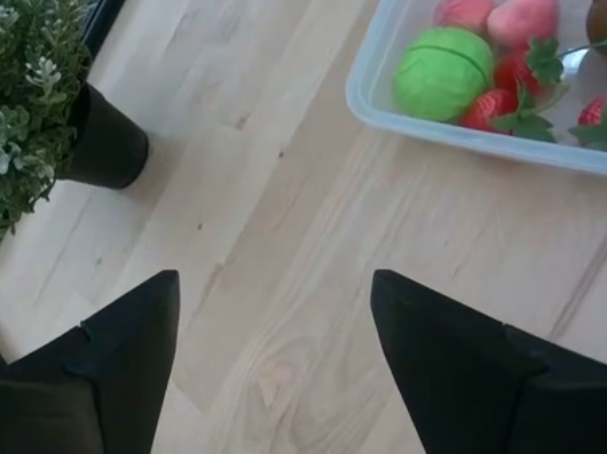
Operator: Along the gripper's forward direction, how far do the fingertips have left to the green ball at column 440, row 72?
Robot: Around 5.5 in to go.
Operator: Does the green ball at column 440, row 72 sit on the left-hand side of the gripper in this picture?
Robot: no
